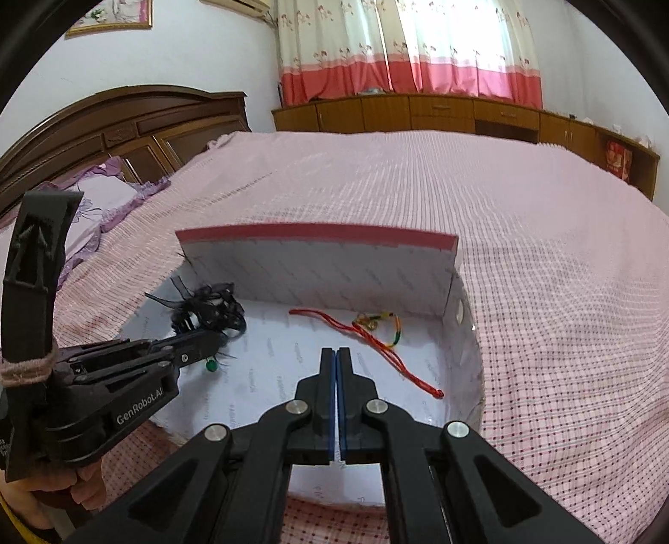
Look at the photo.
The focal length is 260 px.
In camera coordinates, the spot at (497,197) has a depth of 37.9 centimetres.
In camera coordinates, the spot at (402,150) has a depth of 72.3 centimetres.
In camera coordinates, the spot at (358,191) has a depth of 45.9 centimetres.
In camera coordinates, the spot at (352,171) has a depth of 57.6 centimetres.
In camera coordinates, the spot at (238,117) has a depth of 141.5 centimetres.
In camera coordinates, the spot at (149,342) has a depth of 14.1 centimetres.
In this image, the depth of the spot at (440,276) is roughly 18.2 centimetres.
The actual distance between the spot at (358,191) and the spot at (149,342) is close to 40.8 centimetres.
